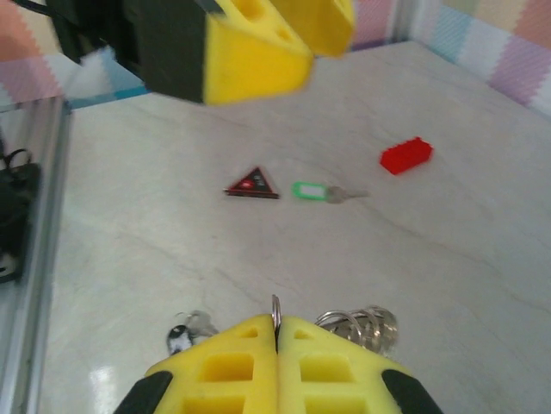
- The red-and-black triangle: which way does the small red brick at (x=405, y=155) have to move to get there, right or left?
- Left
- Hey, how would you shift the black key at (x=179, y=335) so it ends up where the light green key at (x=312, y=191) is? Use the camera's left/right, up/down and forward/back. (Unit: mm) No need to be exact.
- Right 134mm, then up 137mm, then forward 113mm
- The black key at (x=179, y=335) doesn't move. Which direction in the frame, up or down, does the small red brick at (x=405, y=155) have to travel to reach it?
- Down
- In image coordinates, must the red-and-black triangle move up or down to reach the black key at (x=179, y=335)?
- Down
